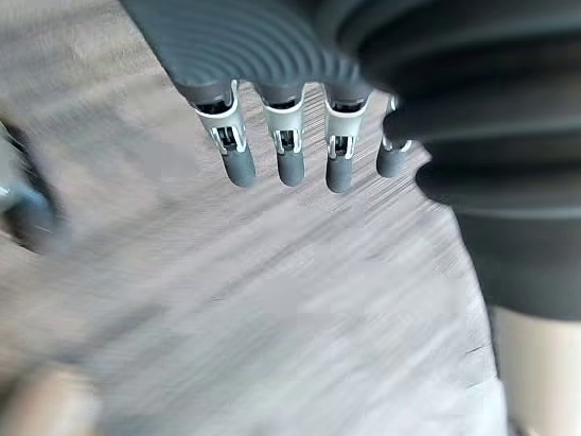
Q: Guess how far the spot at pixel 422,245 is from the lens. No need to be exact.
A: 89 centimetres from the camera.
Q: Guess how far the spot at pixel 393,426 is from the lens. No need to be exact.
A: 84 centimetres from the camera.
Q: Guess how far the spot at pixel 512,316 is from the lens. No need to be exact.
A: 8 centimetres from the camera.
